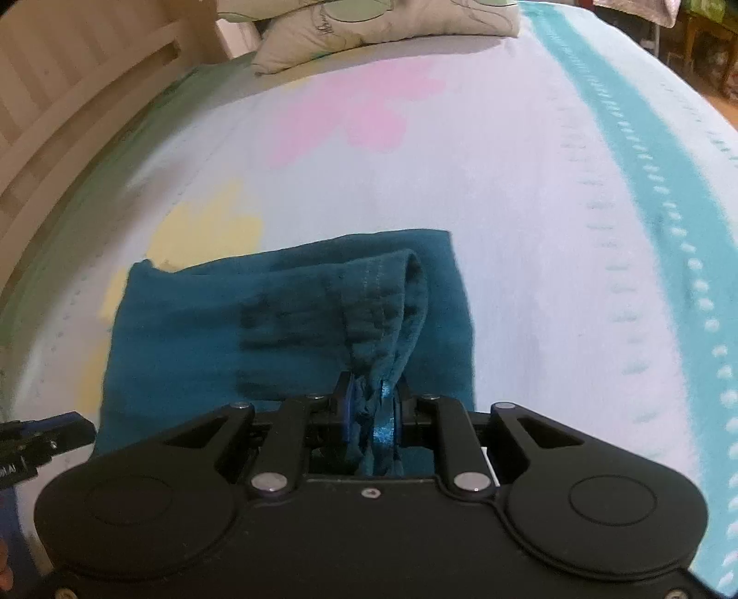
> How much farther than the surface at [453, 56] is the surface at [231, 60] from the camera?
roughly 16.8 inches
> How much farther than the surface at [592, 310] is the surface at [498, 133] from the camera?
roughly 4.4 inches
> How much farther than the surface at [435, 180] is the surface at [310, 180] from the camera?
roughly 1.7 inches
> I'd like the distance from the camera to the surface at [603, 99].
roughly 11.8 inches
> Estimate the true distance between the surface at [498, 133] and the surface at [603, 99].
roughly 7.4 inches
> Not the pixel distance, the real one: how far is the surface at [592, 310] from the surface at [435, 180]?
roughly 6.6 inches
> Straight-line distance, the surface at [231, 60] to the surface at [453, 56]?
roughly 34.4 inches
